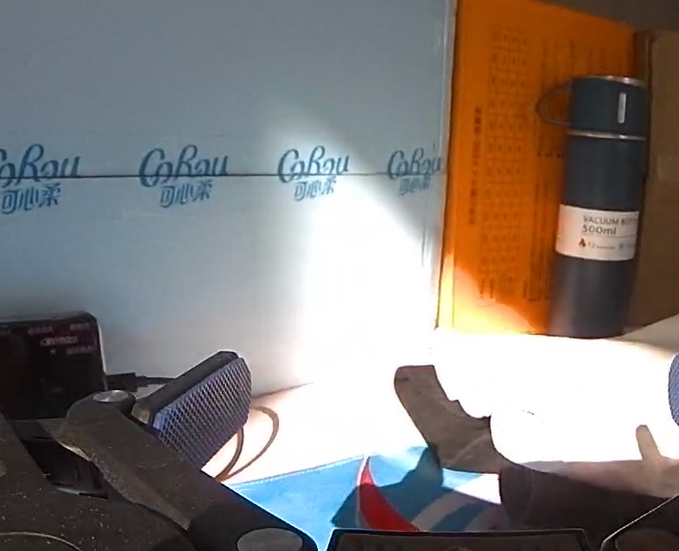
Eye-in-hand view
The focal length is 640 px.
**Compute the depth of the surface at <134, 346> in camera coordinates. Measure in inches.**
Looks like 12.8 inches.

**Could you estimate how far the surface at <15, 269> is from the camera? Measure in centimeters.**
Around 28.1 centimeters.

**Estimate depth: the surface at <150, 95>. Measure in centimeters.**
I'd say 30.9 centimeters.

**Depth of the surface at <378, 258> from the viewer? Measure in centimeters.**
About 42.4 centimeters.

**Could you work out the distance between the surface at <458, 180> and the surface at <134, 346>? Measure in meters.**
Best guess: 0.258 meters.

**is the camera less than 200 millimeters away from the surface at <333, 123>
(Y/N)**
N.

